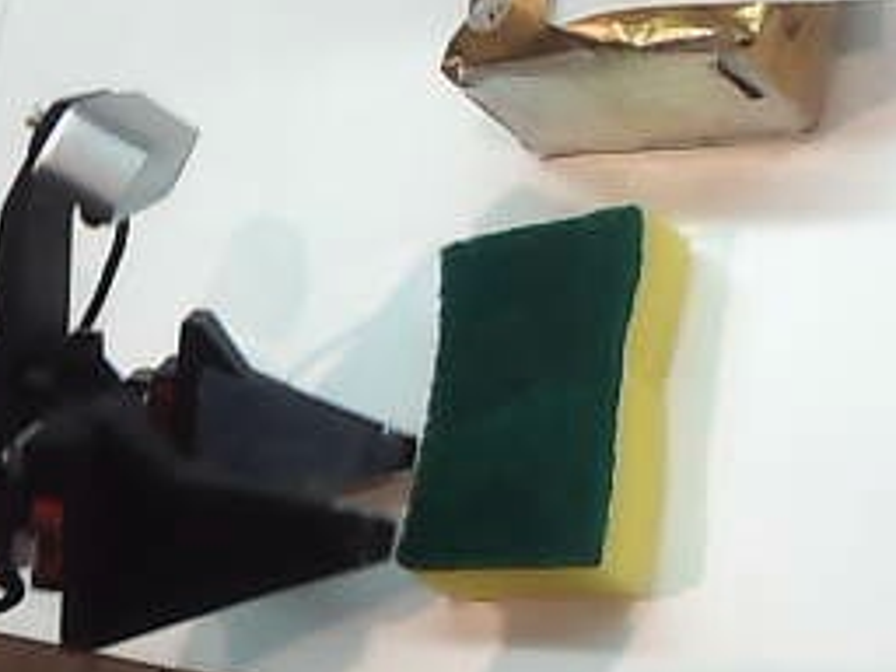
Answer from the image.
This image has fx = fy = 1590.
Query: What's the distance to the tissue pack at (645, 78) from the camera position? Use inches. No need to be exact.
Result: 17
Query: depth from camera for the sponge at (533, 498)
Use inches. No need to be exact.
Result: 17
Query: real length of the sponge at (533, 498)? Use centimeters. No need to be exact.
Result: 10
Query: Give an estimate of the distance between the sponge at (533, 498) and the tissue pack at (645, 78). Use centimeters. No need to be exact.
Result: 12
